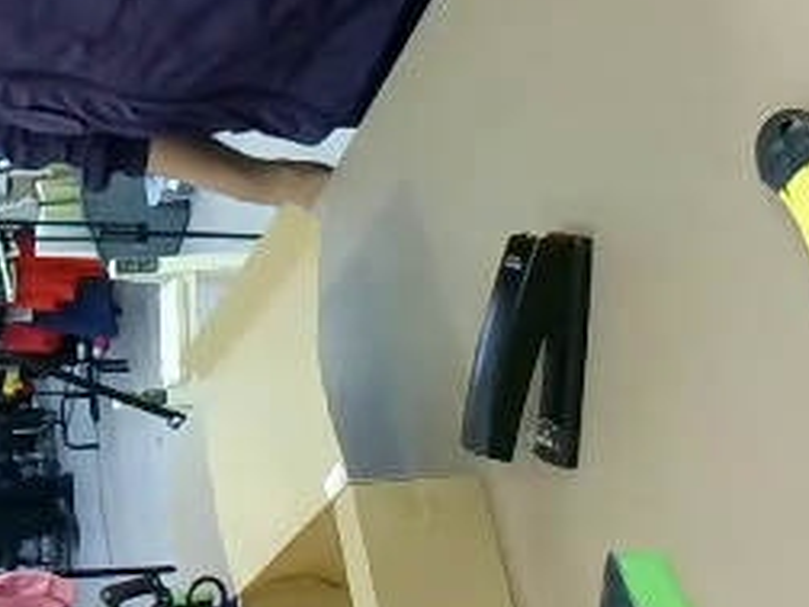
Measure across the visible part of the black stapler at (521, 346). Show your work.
Real size ≈ 5.4 cm
Edges: (478, 344), (584, 351)
Size in pixels = √((584 − 478)² + (351 − 344)²) = 106 px
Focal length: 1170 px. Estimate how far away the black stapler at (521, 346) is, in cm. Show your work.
Depth = focal length × real size ÷ size in pixels = 1170 × 5.4 ÷ 106 = 59.6 cm
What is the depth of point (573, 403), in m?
0.57
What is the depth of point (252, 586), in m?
0.80
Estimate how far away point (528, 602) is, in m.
0.61
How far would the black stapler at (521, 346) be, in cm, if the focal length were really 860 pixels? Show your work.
Depth = focal length × real size ÷ size in pixels = 860 × 5.4 ÷ 106 = 43.8 cm
